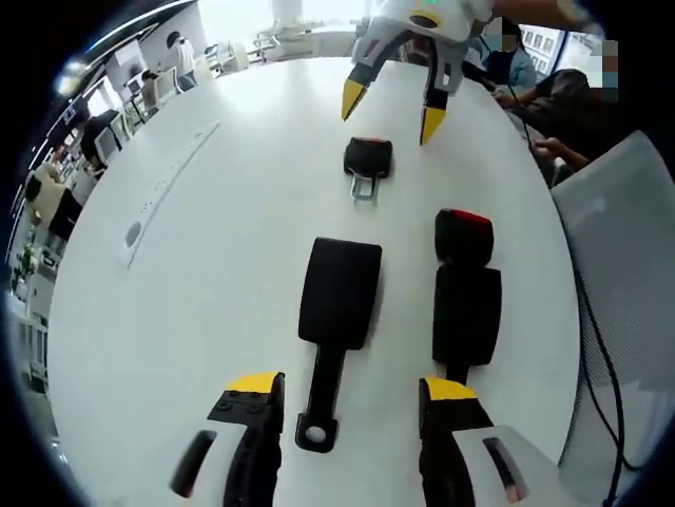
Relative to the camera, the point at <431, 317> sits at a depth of 16 cm.
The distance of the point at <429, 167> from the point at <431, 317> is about 17 cm.
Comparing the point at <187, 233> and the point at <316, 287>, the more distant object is the point at <187, 233>.
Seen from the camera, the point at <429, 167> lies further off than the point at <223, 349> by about 7 cm.
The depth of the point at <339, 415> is 14 cm.
